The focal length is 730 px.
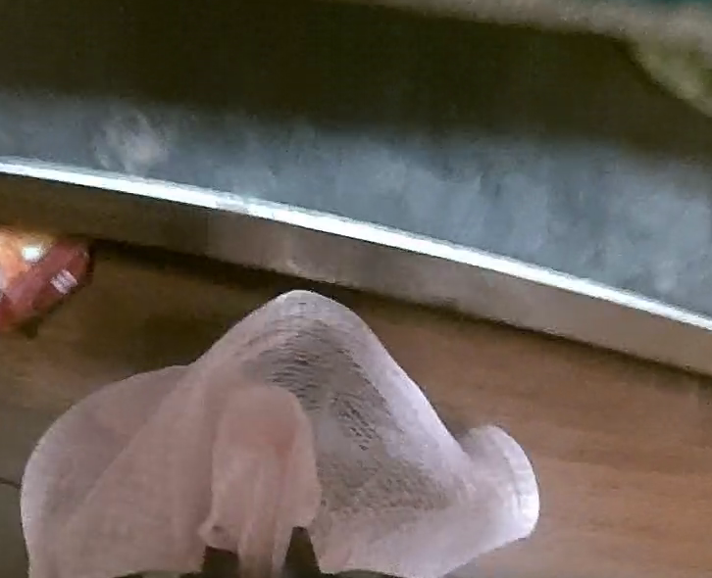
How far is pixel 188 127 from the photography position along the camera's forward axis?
164mm

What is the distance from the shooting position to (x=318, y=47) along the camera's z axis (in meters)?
0.175

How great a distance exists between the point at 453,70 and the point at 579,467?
6.42 inches

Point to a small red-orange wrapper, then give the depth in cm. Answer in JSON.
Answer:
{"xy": [21, 279], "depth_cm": 23.0}

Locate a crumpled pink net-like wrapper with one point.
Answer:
(285, 433)

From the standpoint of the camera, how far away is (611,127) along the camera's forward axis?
180 mm

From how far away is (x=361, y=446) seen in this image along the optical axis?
170 millimetres

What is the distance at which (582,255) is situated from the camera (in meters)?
0.169

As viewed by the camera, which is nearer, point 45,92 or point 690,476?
point 45,92

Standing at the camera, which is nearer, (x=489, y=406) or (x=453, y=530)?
(x=453, y=530)

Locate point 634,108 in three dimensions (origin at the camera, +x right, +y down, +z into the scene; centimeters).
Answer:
(7.6, -5.0, 18.3)

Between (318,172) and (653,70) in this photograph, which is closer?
(318,172)

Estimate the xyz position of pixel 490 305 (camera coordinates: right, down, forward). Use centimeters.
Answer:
(3.4, 0.4, 18.3)

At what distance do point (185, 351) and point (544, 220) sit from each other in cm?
14.3

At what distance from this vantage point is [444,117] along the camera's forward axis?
17.3 centimetres

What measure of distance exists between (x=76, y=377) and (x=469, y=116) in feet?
0.546

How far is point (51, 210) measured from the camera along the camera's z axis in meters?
0.174

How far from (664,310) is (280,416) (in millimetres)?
98

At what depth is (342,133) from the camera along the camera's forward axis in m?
0.168
